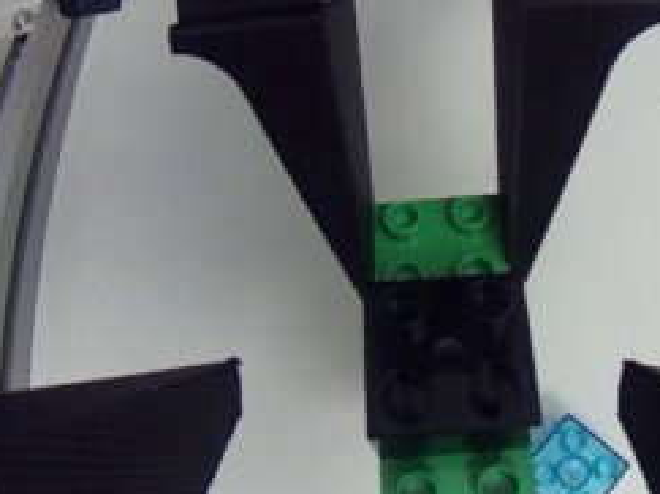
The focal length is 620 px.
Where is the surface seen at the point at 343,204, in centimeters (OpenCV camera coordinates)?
(0.3, -0.9, 13.1)

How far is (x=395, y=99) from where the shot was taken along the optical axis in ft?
0.952

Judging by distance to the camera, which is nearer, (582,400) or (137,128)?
(582,400)

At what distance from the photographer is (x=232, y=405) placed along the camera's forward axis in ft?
0.366

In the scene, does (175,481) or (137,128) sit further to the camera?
(137,128)

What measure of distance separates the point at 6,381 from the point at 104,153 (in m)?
0.122

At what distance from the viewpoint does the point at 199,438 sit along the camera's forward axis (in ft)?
0.322

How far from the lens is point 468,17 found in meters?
0.311

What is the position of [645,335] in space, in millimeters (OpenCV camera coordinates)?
(128, 38, 229)

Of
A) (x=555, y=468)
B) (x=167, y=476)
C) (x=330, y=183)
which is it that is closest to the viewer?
(x=167, y=476)

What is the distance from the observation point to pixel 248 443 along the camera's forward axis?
0.750 ft

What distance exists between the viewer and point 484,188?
10.44 inches

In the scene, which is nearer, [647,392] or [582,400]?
[647,392]

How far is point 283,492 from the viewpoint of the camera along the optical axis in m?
0.220

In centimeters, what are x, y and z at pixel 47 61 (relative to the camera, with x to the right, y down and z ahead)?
(-14.9, -9.2, 28.5)

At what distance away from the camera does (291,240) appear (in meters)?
0.264

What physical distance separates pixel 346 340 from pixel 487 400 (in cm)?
14.2

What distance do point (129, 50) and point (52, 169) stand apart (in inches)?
3.27

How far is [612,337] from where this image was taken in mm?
230

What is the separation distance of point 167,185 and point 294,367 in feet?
0.348

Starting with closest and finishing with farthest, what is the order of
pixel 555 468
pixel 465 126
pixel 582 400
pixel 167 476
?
1. pixel 167 476
2. pixel 555 468
3. pixel 582 400
4. pixel 465 126

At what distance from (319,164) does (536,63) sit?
0.155 feet
